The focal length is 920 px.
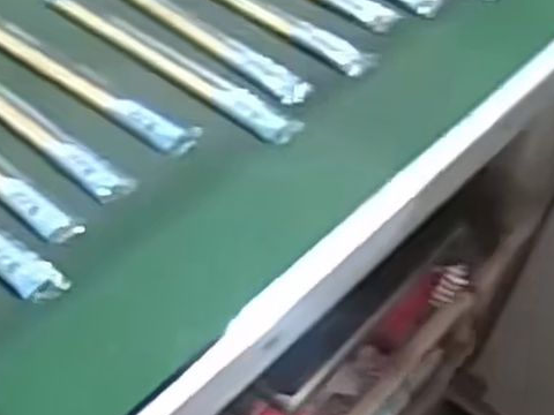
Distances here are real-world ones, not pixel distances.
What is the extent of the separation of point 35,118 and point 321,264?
0.203 m

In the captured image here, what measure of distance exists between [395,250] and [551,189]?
25.0cm

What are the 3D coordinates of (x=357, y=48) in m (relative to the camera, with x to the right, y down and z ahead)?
(0.055, -0.111, 0.653)

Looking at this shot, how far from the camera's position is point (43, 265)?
1.622 ft

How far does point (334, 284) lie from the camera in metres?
0.555

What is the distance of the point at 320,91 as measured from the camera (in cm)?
62.8

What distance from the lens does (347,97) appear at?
638mm

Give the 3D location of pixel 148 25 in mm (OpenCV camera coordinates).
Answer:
(-91, -129, 643)

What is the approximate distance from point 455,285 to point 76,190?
35.3 centimetres

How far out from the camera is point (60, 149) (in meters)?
0.554

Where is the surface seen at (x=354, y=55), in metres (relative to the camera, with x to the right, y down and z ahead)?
(0.053, -0.106, 0.649)

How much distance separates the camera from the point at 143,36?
0.635 meters

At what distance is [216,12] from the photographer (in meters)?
0.659

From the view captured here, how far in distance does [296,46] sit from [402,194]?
14.0 cm

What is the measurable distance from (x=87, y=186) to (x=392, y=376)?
11.25 inches

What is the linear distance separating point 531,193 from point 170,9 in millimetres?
349

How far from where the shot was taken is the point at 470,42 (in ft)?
2.272

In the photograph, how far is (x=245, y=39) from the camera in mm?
644
